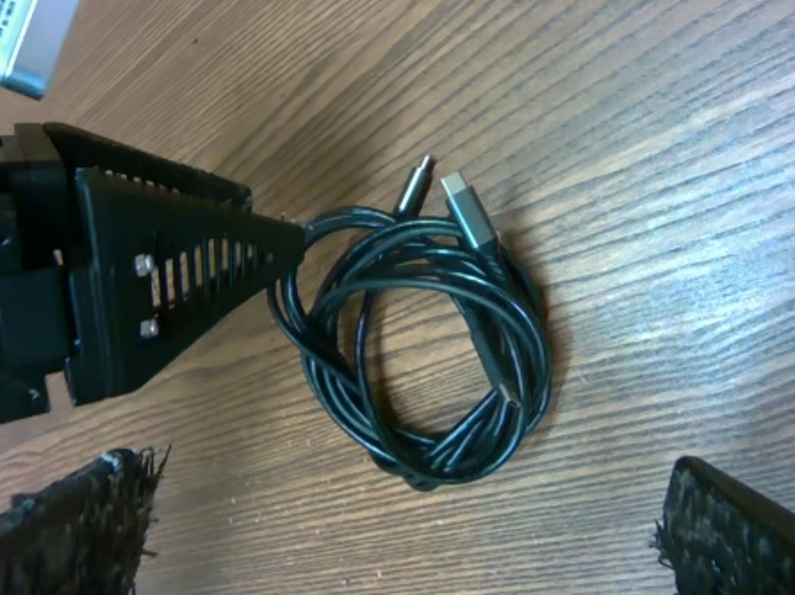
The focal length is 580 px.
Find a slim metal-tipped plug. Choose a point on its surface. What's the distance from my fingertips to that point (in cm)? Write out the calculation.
Where the fingertips would meet: at (414, 484), depth ≈ 9.5 cm
Slim metal-tipped plug: at (466, 205), depth ≈ 22.4 cm
Forward = object depth - fingertip depth = 22.4 - 9.5 = 12.9 cm
Right of the fingertips ≈ 2.0 cm
Down from the fingertips ≈ -6.0 cm
Straight-line distance = √(forward² + right² + down²) = √(12.9² + 2.0² + (-6.0)²) = 14.4 cm
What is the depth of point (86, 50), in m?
0.435
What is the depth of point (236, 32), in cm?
34.6
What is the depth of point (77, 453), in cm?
39.9
